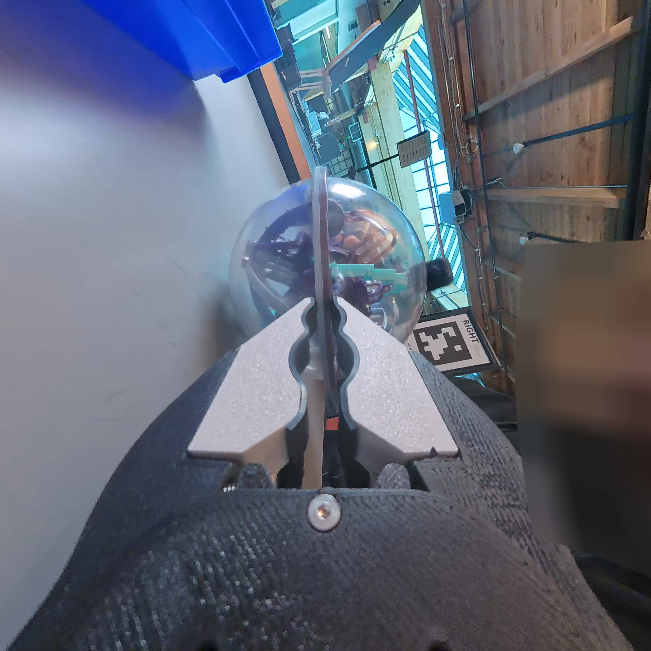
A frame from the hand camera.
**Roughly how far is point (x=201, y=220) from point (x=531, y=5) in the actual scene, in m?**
4.957 m

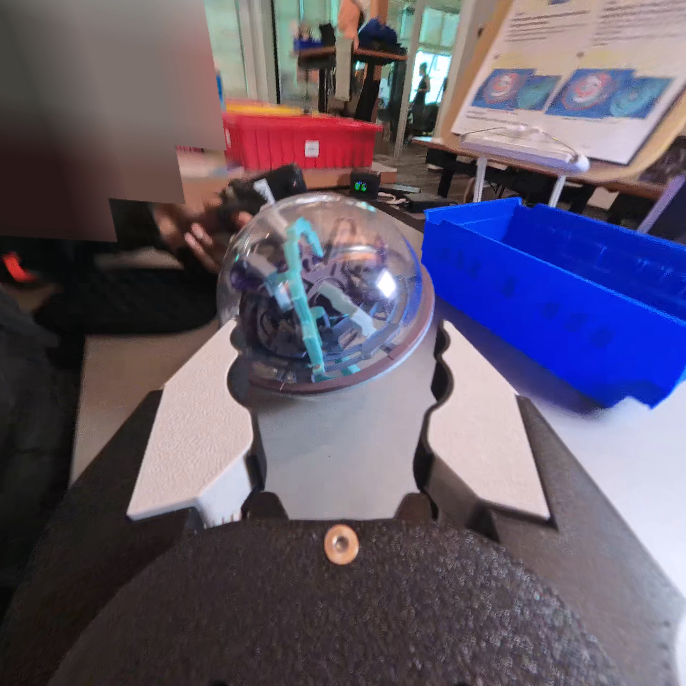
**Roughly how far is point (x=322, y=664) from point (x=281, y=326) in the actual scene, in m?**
0.139 m

